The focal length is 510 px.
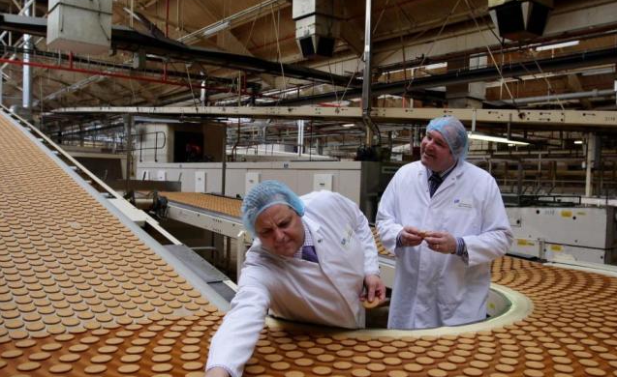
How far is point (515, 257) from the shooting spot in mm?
2691

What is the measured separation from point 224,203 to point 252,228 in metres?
4.33

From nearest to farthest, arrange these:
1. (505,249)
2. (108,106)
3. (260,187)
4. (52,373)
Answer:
(52,373) < (260,187) < (505,249) < (108,106)

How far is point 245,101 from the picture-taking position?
1018cm

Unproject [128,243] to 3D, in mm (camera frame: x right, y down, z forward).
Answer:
(-726, 223, 2116)

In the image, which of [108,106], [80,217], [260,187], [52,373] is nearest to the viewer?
[52,373]

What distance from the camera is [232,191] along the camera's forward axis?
723cm

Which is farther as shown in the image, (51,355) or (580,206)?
(580,206)

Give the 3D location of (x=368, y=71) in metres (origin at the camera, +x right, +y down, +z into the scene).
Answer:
(0.52, -1.01, 4.40)

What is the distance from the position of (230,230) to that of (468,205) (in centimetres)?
256

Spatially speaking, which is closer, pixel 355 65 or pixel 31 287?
pixel 31 287

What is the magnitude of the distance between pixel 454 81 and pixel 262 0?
2829 millimetres

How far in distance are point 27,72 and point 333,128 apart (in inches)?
273

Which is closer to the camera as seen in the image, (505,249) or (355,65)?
(505,249)

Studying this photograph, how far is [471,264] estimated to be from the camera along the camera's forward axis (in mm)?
1743

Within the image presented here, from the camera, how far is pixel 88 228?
7.30ft

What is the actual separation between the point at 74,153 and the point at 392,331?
8.89 m

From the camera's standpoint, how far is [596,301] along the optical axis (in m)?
1.75

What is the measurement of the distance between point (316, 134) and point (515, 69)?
26.4 feet

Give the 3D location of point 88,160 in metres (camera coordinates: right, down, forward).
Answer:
(-3.95, -0.49, 9.50)

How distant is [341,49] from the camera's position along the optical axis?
25.9ft

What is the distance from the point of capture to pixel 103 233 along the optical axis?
2.19 m

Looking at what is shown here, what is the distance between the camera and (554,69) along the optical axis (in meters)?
5.66
